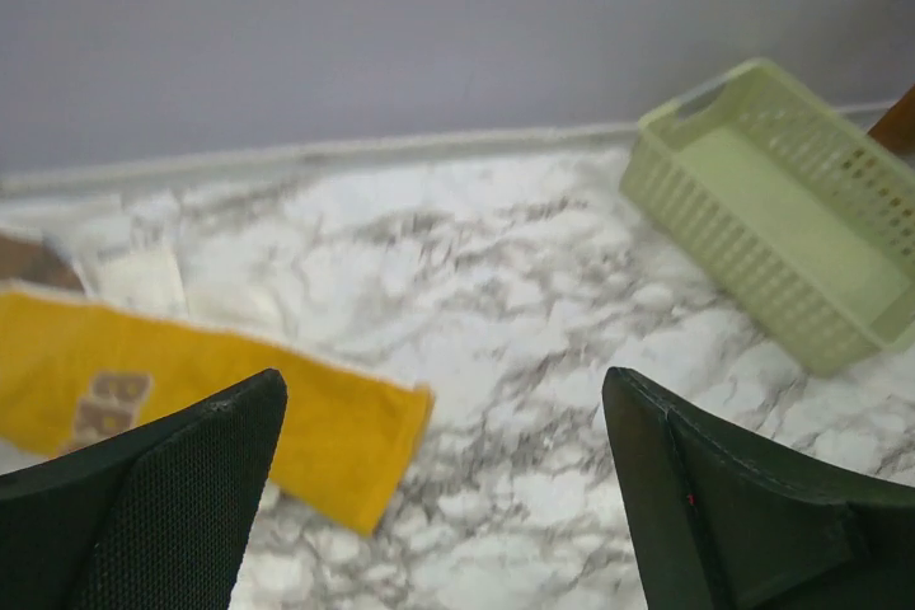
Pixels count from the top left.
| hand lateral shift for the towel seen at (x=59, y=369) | Left by 26.3 centimetres |
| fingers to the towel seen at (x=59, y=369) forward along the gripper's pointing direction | 12.2 centimetres |
